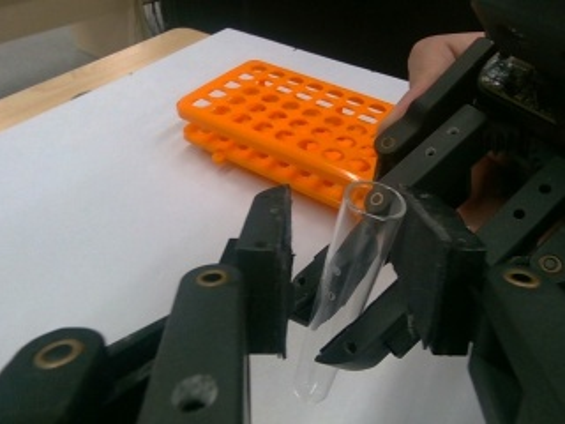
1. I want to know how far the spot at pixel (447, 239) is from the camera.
About 2.9 inches
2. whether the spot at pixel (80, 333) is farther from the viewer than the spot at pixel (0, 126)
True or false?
False
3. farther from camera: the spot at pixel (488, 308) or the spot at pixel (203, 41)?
The spot at pixel (203, 41)
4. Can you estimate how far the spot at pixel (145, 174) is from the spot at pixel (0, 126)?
About 8.3 inches
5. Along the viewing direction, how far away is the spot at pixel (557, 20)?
About 3.3 inches
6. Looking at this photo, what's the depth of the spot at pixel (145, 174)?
About 13.9 inches
